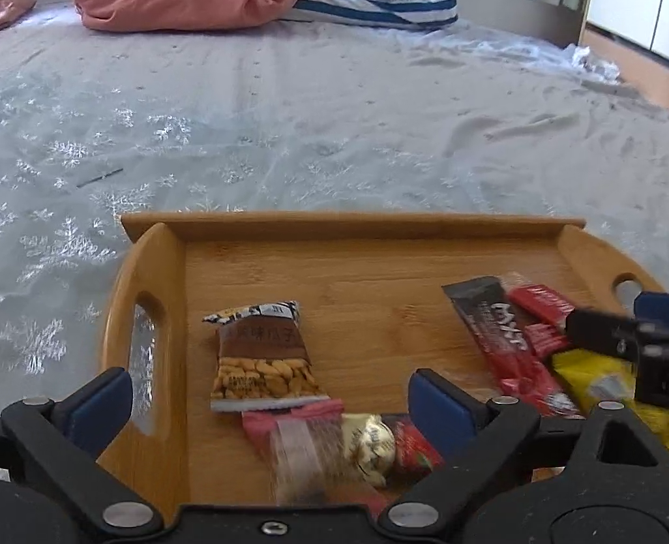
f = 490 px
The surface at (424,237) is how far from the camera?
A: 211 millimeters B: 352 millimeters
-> B
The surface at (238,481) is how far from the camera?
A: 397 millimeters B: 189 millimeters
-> B
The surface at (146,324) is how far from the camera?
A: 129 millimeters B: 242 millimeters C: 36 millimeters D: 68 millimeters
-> B
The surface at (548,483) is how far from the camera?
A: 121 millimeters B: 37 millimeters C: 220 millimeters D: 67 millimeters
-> D
